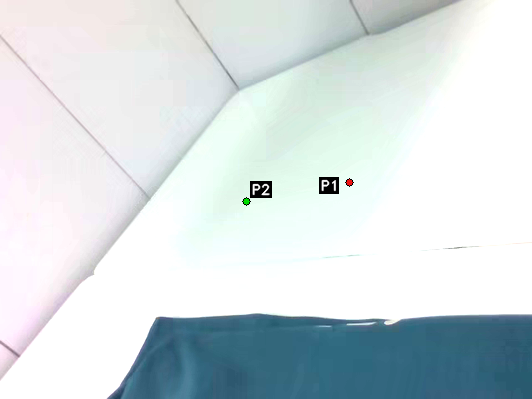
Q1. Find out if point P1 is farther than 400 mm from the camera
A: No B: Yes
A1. B

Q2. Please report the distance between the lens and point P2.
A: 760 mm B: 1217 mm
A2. A

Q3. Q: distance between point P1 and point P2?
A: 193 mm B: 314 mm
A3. A

